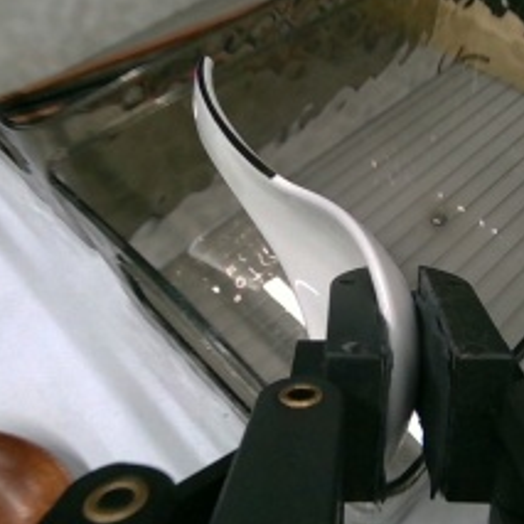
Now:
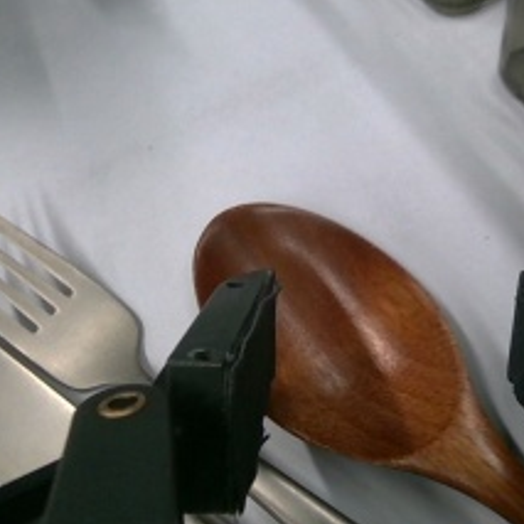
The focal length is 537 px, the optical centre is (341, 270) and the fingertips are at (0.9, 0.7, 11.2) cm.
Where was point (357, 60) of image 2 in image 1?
[39, 295]
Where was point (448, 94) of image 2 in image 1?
[99, 313]
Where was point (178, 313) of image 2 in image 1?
out of view
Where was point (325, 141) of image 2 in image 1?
[14, 362]
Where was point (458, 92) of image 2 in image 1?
[105, 310]
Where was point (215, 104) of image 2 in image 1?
out of view
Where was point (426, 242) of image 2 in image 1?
[78, 424]
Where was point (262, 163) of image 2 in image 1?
out of view
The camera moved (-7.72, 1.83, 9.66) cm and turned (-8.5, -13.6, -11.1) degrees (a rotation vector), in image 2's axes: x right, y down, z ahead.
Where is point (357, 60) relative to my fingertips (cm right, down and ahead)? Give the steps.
Same point in image 1: (39, 295)
Lens distortion: small
Without the rotation = (39, 295) rotated by (8.5, 13.6, 11.1) degrees = (195, 174)
Parallax in x = 195 − 357 = -162 px
Pixels from centre = 195 − 341 = -146 px
Depth = (focal length × move right − pixels from centre × move ahead) / parallax = (537 × (-7.72) − (-146) × 9.66) / (-162) = (-4145.64 − (-1410.36)) / (-162) = -2735.28 / (-162) = 16.9 cm
Right of the camera = (x − centre x) × depth / focal length = (357 − 341) × 16.9 / 537 = 0.5 cm
Down from the camera = (y − centre y) × depth / focal length = (60 − 270) × 16.9 / 537 = -6.6 cm
From the fingertips = (right, down, depth) − fingertips = (0.5, -6.6, 16.9) − (0.9, 0.7, 11.2) = (-0.4, -7.3, 5.7) cm
Between the fingers? no
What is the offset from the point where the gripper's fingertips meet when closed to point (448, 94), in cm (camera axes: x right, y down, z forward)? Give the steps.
Same point in image 1: (99, 313)
Lens distortion: small
Without the rotation = (99, 313) rotated by (8.5, 13.6, 11.1) degrees = (243, 201)
Parallax in x = 243 − 448 = -205 px
Pixels from centre = 243 − 341 = -98 px
Depth = (focal length × move right − pixels from centre × move ahead) / parallax = (537 × (-7.72) − (-98) × 9.66) / (-205) = (-4145.64 − (-946.68)) / (-205) = -3198.96 / (-205) = 15.6 cm
Right of the camera = (x − centre x) × depth / focal length = (448 − 341) × 15.6 / 537 = 3.1 cm
Down from the camera = (y − centre y) × depth / focal length = (94 − 270) × 15.6 / 537 = -5.1 cm
From the fingertips = (right, down, depth) − fingertips = (3.1, -5.1, 15.6) − (0.9, 0.7, 11.2) = (2.2, -5.8, 4.4) cm
Between the fingers? no
